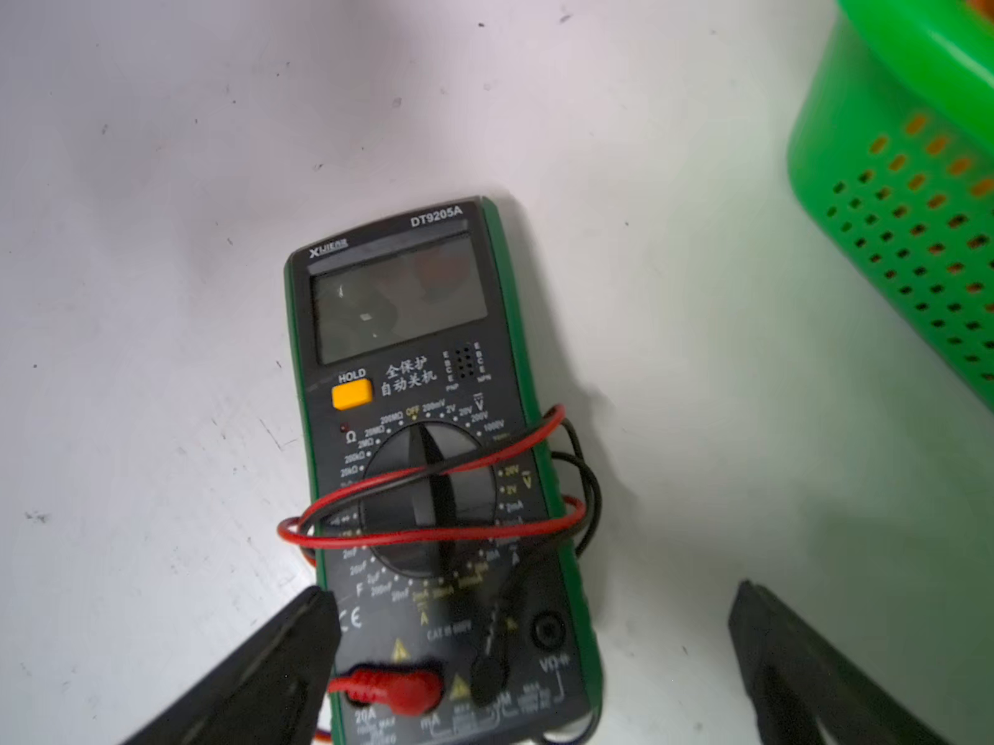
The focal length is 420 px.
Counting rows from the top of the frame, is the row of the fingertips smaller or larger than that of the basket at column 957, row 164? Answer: Larger
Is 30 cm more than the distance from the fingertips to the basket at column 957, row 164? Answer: Yep
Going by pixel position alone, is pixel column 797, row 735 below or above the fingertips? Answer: Below
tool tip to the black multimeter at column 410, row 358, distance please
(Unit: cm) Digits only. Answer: 8
